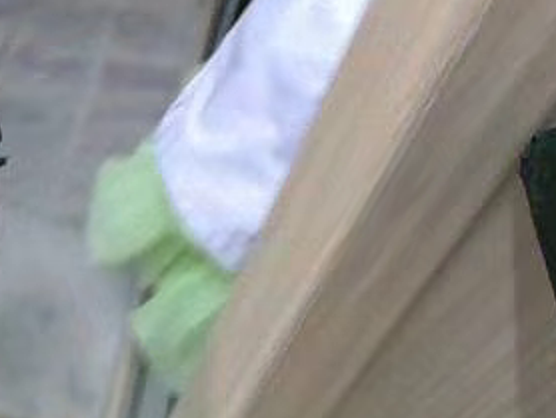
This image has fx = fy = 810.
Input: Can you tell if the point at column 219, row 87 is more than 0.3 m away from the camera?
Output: yes
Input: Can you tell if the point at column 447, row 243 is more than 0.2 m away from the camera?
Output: no
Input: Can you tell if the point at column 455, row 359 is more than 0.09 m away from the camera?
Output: yes
